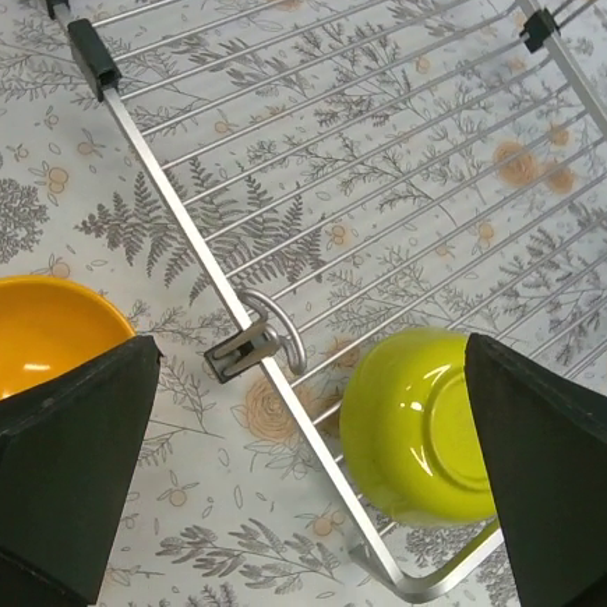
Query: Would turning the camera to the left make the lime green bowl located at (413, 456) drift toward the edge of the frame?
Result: yes
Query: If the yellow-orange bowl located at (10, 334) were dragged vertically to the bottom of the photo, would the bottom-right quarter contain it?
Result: no
